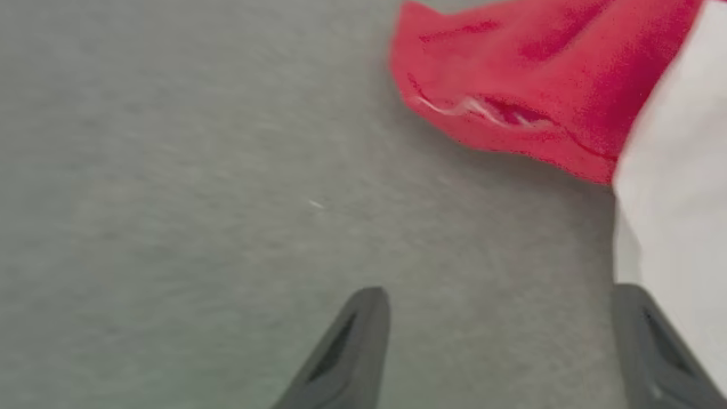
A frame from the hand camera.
Is point (725, 39) farther from the camera than point (177, 74), or is it the other way around? Answer: point (177, 74)
Point (544, 195) or point (689, 289): which one is farther away from the camera? Answer: point (544, 195)
Let me know the depth of point (425, 350). Measure in inches. A rough figure will do. Digits only. Answer: 6
